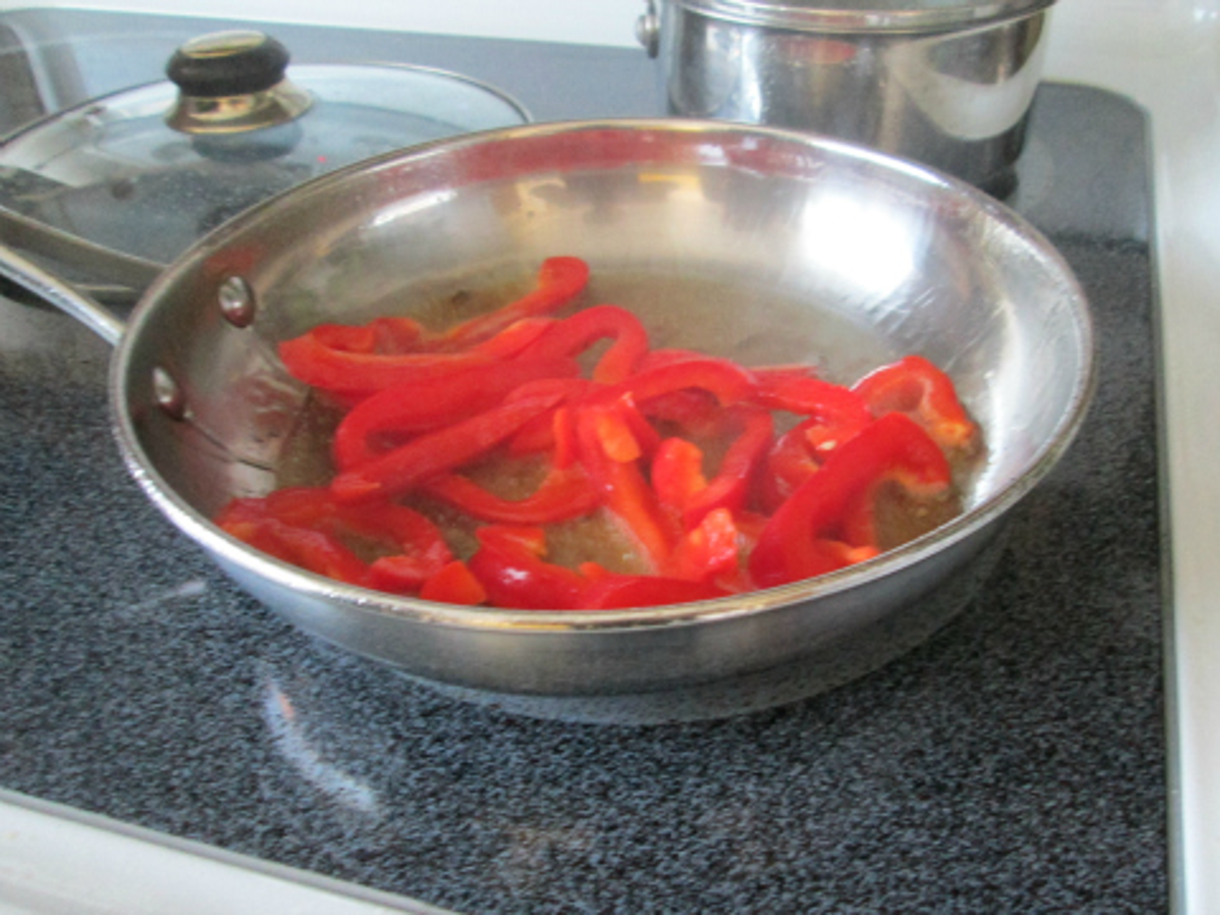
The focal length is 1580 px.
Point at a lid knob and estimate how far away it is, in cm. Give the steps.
Position in the image: (232, 85)
Edge pixels: (176, 85), (306, 92)
Size in pixels = √((306 - 176)² + (92 - 85)²) = 130 px
True size ≈ 4.8 cm
Depth = focal length · true size / size in pixels = 1580 · 4.8 / 130 = 58.3 cm
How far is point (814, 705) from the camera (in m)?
0.409
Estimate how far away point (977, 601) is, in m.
0.431
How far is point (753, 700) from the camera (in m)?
0.408
